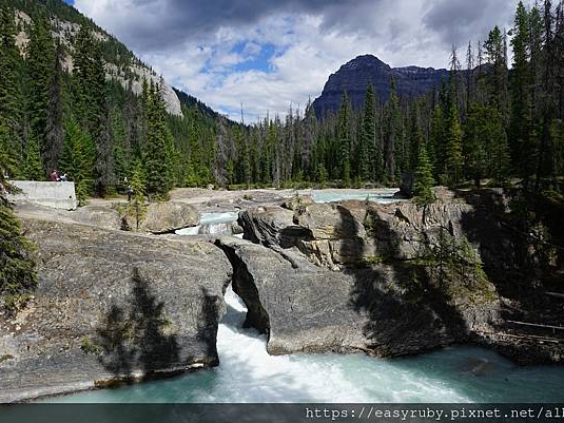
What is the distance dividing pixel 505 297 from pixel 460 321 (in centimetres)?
307

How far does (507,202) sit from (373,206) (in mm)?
7747

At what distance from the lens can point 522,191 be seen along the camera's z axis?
2309 cm

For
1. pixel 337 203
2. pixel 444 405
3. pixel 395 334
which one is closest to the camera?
pixel 444 405

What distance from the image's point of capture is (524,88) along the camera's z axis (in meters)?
40.5

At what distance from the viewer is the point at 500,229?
22185mm

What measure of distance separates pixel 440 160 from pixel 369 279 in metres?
38.9

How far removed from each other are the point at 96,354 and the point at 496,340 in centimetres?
1597

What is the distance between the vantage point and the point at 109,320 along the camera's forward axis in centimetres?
1602

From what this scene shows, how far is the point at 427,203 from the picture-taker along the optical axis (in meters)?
21.9

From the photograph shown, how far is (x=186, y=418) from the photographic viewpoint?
522 inches

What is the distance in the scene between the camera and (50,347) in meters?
15.0

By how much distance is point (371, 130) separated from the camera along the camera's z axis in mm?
75088

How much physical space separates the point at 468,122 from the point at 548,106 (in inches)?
880

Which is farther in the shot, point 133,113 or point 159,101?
point 133,113

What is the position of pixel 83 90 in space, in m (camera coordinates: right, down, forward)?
(-24.43, -14.94, 50.62)

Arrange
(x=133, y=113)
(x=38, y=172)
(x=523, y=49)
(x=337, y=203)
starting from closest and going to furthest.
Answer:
(x=337, y=203) → (x=38, y=172) → (x=523, y=49) → (x=133, y=113)

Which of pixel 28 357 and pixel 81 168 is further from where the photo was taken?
pixel 81 168

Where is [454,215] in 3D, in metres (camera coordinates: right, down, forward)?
(9.23, 0.23, 22.12)

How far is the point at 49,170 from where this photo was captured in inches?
1597

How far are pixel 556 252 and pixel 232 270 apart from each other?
1671 centimetres

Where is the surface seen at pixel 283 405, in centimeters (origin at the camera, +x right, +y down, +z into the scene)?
(3, 647, 1376)

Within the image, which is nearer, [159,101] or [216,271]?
[216,271]
